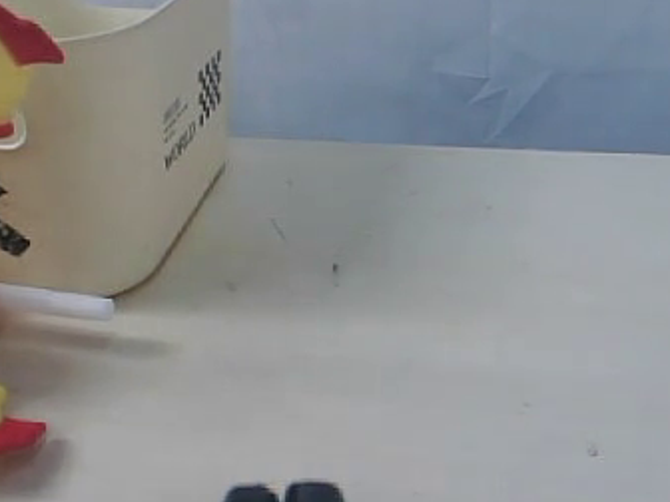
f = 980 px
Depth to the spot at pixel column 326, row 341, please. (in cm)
48.0 centimeters
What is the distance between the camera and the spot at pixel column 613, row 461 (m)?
0.406 meters
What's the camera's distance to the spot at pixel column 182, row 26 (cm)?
50.2 centimeters
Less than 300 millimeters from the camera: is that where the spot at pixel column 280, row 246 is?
No
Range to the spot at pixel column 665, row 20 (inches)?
29.5 inches
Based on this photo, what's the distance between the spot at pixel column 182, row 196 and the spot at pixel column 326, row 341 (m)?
0.130 meters
